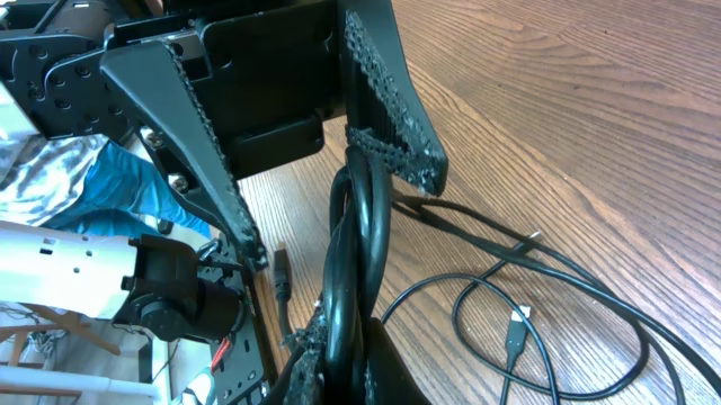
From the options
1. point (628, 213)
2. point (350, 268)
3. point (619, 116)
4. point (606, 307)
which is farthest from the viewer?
point (619, 116)

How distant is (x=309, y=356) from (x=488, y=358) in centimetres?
28.4

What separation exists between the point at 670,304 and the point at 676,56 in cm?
24.0

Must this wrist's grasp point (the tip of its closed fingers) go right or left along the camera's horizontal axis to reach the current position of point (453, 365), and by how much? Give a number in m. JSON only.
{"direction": "right", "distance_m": 0.084}

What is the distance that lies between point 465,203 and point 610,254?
5.34 inches

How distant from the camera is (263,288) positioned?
1.587 feet

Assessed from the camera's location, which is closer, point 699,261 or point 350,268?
point 350,268

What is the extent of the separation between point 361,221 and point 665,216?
316 mm

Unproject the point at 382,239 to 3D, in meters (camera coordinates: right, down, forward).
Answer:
(0.006, 0.009, 0.085)

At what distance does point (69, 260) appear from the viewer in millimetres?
306

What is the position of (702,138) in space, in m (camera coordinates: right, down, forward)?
(0.286, -0.051, 0.300)

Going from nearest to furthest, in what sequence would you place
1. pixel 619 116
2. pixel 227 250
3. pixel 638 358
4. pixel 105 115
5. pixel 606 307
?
pixel 105 115, pixel 638 358, pixel 606 307, pixel 619 116, pixel 227 250

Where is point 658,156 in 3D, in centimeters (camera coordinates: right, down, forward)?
(25.9, -3.7, 31.1)

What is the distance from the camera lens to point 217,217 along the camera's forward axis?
123 millimetres

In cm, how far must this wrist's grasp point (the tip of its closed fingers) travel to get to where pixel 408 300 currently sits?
28.5

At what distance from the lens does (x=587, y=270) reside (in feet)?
0.977

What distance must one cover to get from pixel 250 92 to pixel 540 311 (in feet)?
0.931

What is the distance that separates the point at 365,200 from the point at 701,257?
30.7 centimetres

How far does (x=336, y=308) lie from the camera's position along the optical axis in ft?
0.253

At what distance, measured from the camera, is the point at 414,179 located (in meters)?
0.125

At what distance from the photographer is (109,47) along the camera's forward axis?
12.6 centimetres

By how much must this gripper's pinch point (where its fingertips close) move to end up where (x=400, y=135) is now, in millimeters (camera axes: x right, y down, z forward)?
(15, -58, 34)

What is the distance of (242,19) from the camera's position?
129mm

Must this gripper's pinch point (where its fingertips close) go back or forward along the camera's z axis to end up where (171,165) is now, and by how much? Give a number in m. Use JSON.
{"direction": "forward", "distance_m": 0.041}

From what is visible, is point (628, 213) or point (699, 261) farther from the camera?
point (628, 213)

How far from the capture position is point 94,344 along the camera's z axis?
6.712ft

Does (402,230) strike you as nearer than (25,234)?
No
